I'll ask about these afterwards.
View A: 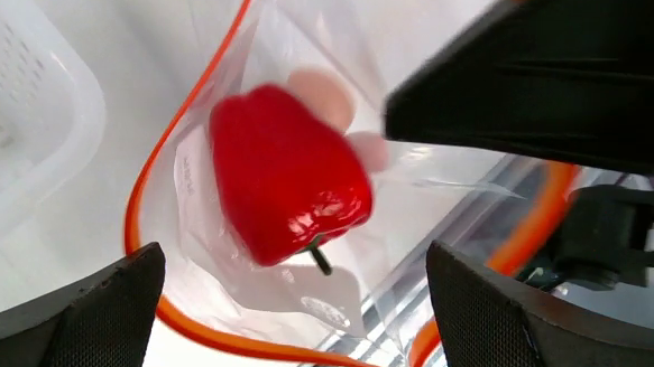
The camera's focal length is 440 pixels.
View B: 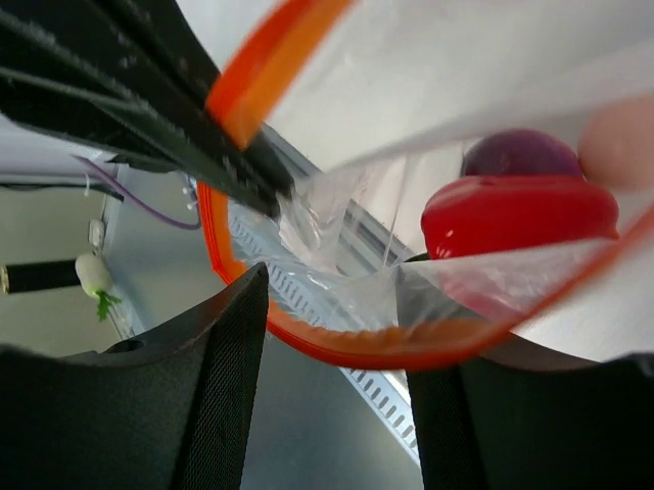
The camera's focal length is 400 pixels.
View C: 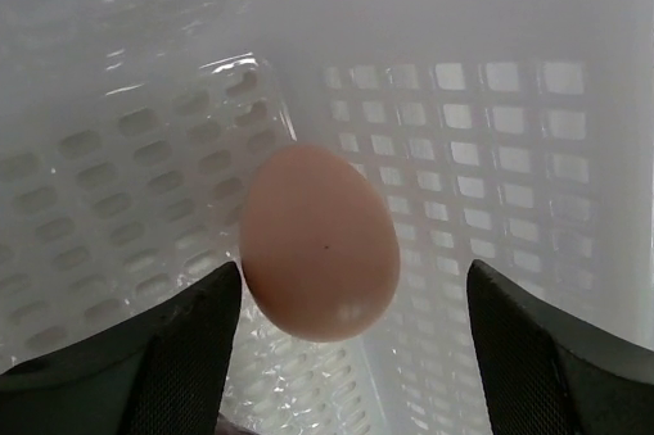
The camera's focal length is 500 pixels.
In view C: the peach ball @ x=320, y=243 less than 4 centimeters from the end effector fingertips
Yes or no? Yes.
